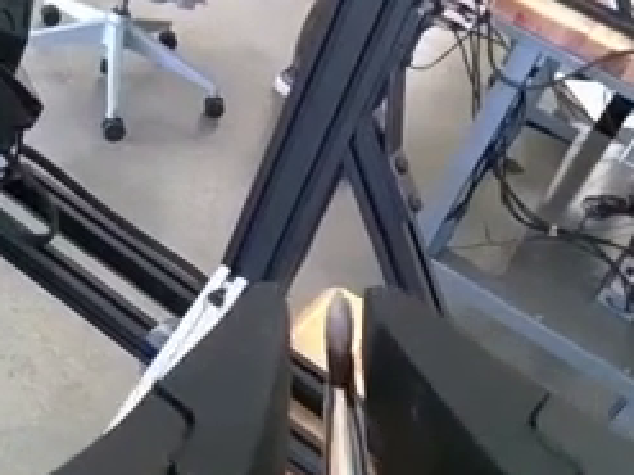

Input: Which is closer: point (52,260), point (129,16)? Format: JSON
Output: {"value": "point (52,260)"}
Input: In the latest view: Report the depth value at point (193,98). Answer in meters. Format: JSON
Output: {"value_m": 2.51}
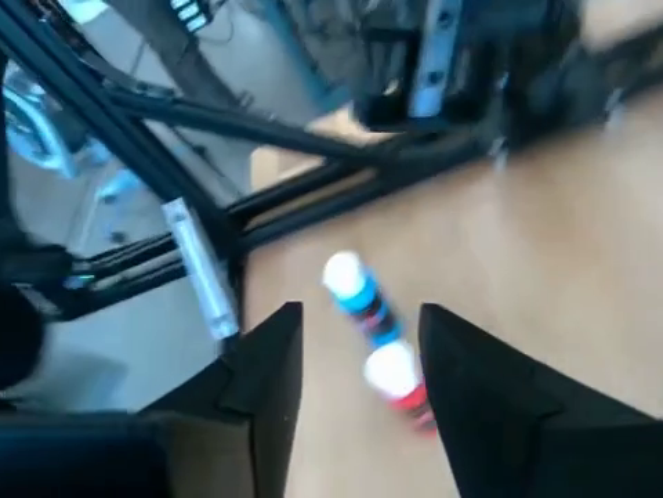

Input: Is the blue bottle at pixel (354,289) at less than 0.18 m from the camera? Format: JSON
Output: {"value": false}
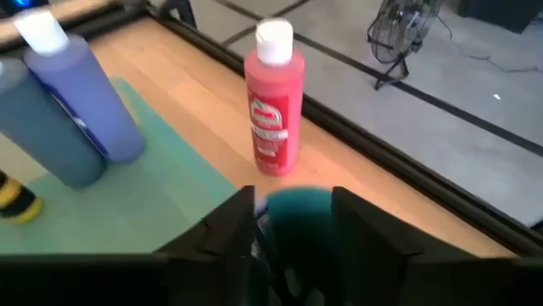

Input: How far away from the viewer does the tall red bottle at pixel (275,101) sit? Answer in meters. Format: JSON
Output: {"value_m": 0.22}
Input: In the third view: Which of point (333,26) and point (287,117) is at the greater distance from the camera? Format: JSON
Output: {"value": "point (333,26)"}
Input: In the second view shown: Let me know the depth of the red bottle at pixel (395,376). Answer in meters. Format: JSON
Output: {"value_m": 0.27}
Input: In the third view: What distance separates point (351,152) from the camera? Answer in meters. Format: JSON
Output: {"value_m": 0.33}
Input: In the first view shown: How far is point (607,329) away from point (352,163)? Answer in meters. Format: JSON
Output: {"value_m": 1.70}
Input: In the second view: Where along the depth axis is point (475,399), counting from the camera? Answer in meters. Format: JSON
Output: {"value_m": 0.08}
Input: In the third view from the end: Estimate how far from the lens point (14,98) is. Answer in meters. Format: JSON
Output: {"value_m": 0.55}
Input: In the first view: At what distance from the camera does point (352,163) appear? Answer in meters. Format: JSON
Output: {"value_m": 0.43}
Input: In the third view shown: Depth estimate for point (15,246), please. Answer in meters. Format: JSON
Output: {"value_m": 0.27}
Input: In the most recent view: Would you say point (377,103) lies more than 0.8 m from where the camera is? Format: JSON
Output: {"value": true}
